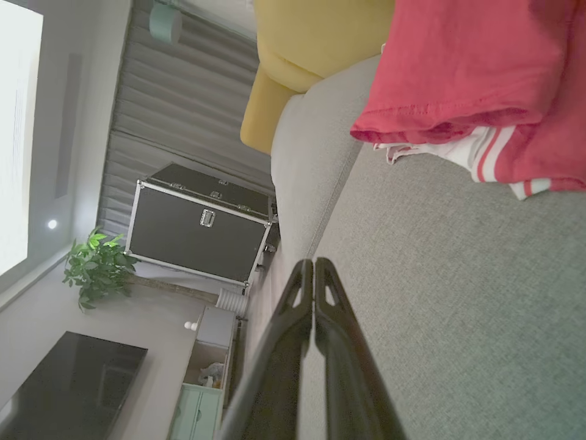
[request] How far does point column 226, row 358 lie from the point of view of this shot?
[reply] Roughly 275.6cm.
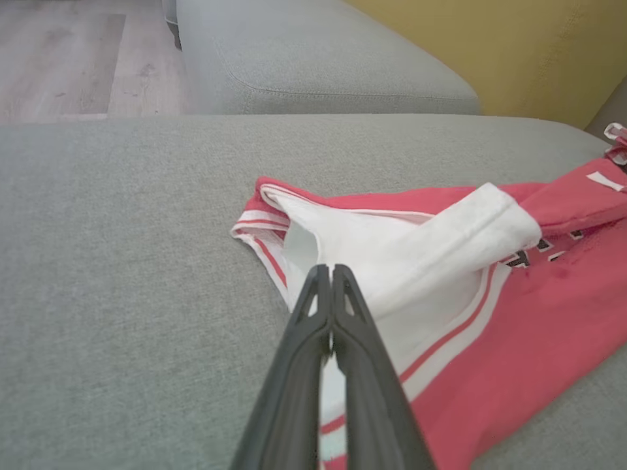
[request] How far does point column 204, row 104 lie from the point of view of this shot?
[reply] Roughly 65.4cm.
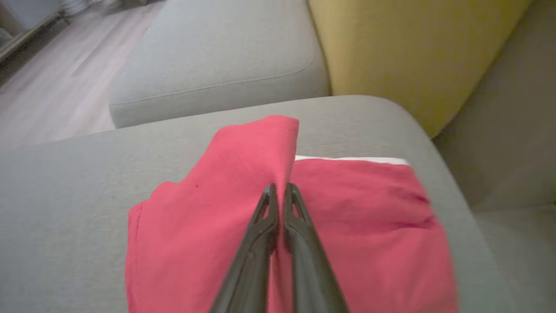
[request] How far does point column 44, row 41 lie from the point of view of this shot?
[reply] Roughly 194.3cm.
